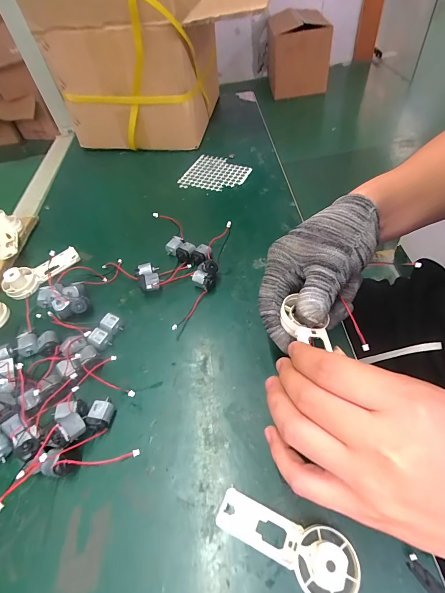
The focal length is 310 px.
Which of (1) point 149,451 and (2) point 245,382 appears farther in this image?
(2) point 245,382

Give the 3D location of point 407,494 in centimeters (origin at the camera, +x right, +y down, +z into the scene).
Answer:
(9.3, 10.0, 15.4)

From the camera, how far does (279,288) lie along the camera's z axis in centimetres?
26.3

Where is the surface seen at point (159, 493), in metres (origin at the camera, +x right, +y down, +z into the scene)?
(-0.050, 0.155, 0.240)

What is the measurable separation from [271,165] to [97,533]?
52.0 centimetres

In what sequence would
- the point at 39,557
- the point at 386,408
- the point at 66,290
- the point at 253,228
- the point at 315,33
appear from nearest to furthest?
the point at 386,408
the point at 39,557
the point at 66,290
the point at 253,228
the point at 315,33

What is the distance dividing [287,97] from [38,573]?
2.594 m

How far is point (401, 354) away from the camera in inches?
14.90

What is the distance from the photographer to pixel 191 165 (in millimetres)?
520

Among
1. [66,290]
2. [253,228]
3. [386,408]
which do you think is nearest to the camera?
[386,408]

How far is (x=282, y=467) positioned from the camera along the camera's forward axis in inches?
7.81

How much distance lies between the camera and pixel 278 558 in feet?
0.682

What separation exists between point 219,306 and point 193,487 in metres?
0.175

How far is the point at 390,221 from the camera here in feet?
0.988

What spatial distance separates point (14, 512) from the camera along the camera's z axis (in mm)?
239

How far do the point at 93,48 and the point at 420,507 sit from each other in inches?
25.26

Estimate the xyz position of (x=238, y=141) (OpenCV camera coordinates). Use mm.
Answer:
(30, -289, 571)

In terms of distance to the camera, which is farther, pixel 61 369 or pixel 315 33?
pixel 315 33

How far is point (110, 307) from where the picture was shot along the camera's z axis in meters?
0.355

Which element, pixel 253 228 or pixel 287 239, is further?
pixel 253 228

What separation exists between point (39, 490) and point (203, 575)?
0.143m

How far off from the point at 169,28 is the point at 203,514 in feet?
1.831

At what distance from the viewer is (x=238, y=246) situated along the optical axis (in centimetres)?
40.0
